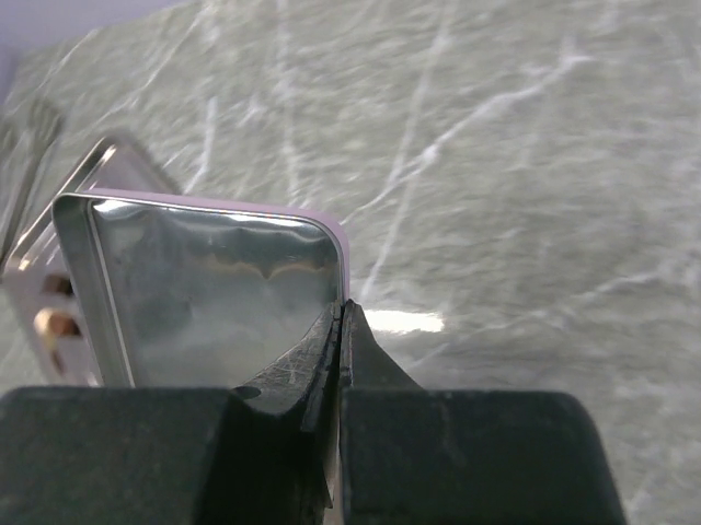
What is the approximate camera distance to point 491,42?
0.392 m

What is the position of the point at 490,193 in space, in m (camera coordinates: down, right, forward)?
(-0.056, 0.109, 0.357)

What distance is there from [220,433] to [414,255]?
0.340 meters

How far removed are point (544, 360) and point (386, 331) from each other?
0.123 metres

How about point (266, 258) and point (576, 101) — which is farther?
point (576, 101)

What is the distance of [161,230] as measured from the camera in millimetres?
162

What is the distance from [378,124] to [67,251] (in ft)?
1.018

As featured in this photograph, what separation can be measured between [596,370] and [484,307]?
0.087 meters

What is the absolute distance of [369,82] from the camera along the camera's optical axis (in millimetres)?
433

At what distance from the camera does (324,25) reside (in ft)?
1.564

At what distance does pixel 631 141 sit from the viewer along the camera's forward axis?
32.5cm

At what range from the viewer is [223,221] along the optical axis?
0.157 m

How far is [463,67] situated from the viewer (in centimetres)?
39.7

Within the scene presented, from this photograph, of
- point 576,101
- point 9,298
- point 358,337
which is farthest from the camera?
point 9,298

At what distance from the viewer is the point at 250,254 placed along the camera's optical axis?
6.33 inches

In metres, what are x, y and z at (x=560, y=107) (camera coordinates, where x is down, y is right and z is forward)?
(-0.126, 0.166, 0.353)

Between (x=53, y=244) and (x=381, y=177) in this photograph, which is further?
(x=53, y=244)
